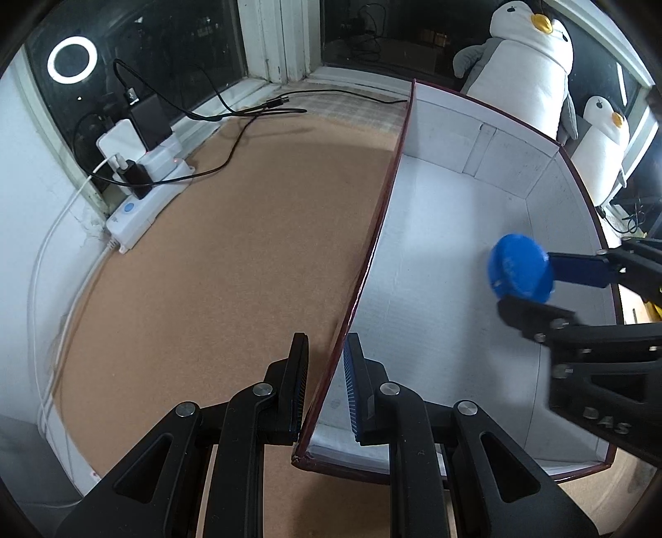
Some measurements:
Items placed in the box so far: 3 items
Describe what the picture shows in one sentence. A black gripper holds a blue object over an open box with a white interior, while another gripper is in the foreground and two plush penguins sit by the windows behind.
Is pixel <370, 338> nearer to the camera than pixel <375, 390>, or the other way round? pixel <375, 390>
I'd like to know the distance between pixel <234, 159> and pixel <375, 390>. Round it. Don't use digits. thirty centimetres
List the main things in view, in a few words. open box, robot grippers, blue object, penguin plushies, power strip, cables, windows
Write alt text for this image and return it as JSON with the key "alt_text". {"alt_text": "Black robot grippers around an open box with a white interior on a brown surface, with a blue object held over the box and penguin plush toys by the window."}
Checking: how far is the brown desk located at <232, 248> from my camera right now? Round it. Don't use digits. twenty-two centimetres
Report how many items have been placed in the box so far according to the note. 3 items
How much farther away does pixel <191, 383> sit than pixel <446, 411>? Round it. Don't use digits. nine centimetres
